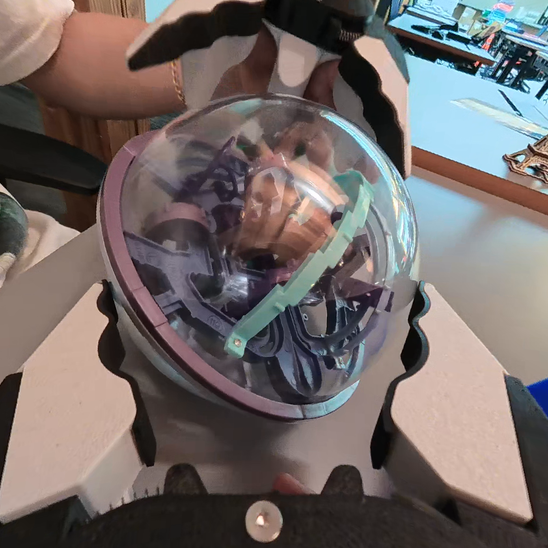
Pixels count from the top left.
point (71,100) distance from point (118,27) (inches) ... 3.5
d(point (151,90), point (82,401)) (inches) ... 13.7
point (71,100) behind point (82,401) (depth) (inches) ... 11.2
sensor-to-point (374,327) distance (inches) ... 4.8
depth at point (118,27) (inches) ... 12.9
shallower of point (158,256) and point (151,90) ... point (158,256)
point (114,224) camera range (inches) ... 4.4
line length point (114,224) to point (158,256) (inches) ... 0.7
